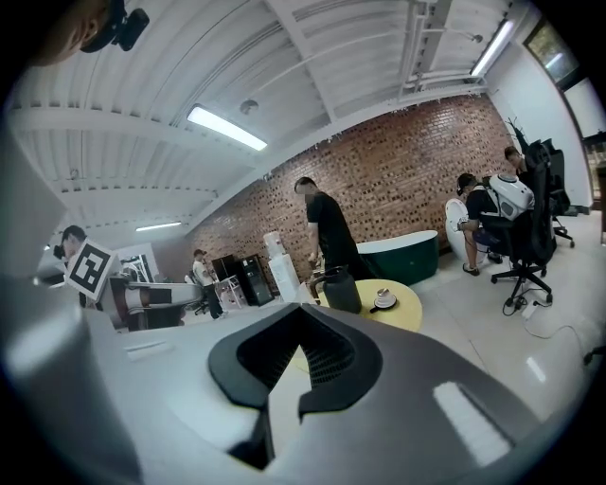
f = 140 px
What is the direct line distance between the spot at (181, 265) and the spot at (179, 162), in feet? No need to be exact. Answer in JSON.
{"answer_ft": 15}

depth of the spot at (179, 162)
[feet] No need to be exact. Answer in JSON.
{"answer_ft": 6}

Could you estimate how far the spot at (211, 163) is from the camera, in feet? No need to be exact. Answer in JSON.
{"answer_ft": 7}

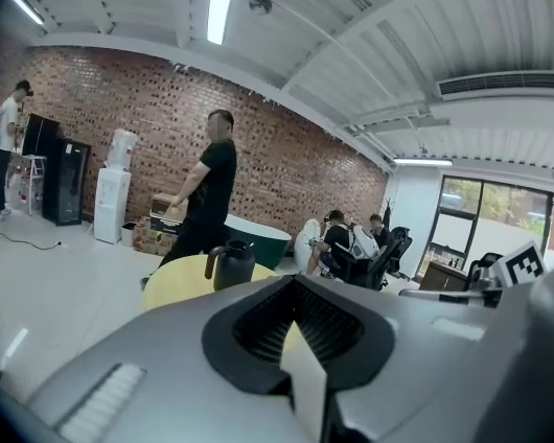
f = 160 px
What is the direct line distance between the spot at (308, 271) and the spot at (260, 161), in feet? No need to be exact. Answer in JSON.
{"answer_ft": 6}

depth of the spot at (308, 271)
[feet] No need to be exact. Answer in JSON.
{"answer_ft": 7}

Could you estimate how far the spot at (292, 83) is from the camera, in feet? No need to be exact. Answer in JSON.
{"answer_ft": 6}

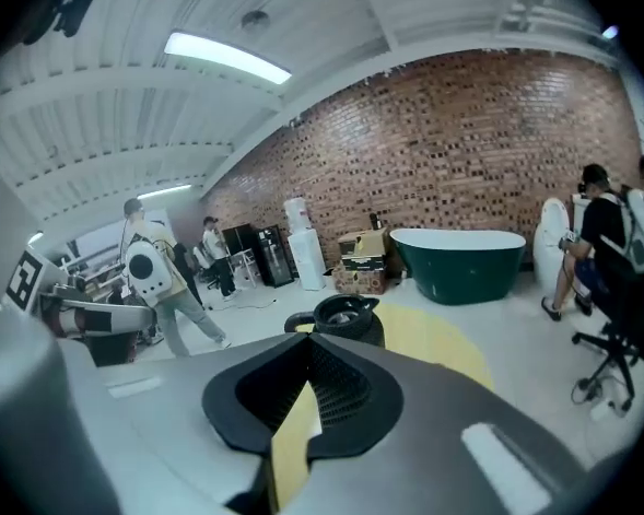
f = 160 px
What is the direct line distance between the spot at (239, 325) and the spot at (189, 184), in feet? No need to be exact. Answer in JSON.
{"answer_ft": 13}

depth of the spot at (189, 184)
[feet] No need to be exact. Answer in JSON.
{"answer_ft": 11}

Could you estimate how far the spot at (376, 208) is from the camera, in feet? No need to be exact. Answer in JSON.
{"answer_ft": 6}

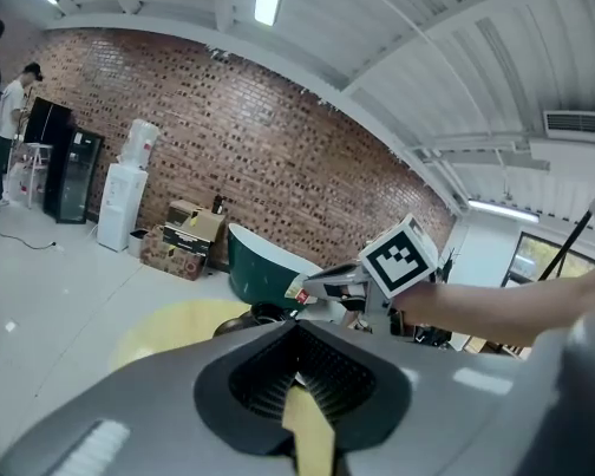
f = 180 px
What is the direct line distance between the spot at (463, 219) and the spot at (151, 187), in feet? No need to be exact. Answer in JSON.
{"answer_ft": 17}

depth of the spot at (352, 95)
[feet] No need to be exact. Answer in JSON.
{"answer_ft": 6}

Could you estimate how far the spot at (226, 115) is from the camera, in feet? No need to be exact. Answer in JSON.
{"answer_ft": 5}

